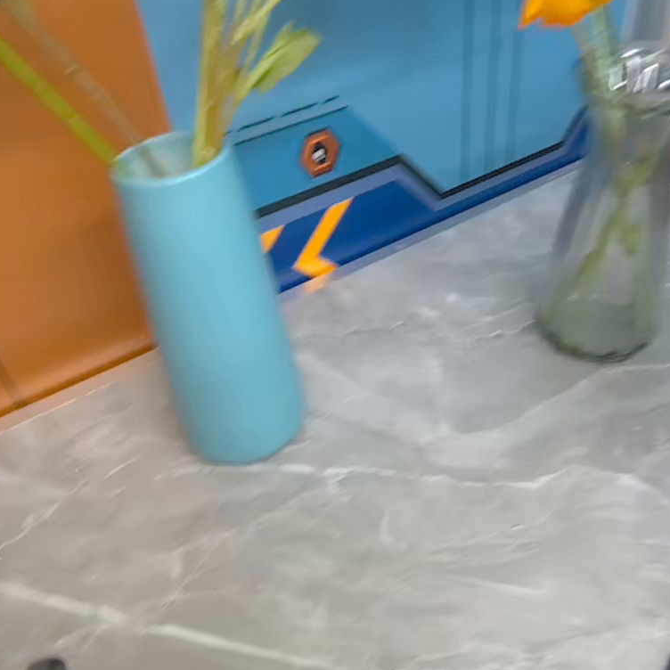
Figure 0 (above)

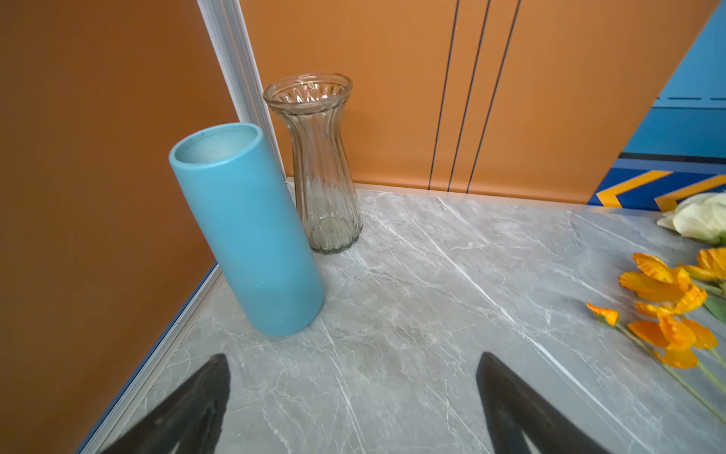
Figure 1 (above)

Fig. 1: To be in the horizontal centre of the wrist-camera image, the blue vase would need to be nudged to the right.
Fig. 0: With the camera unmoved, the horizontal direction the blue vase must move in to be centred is right.
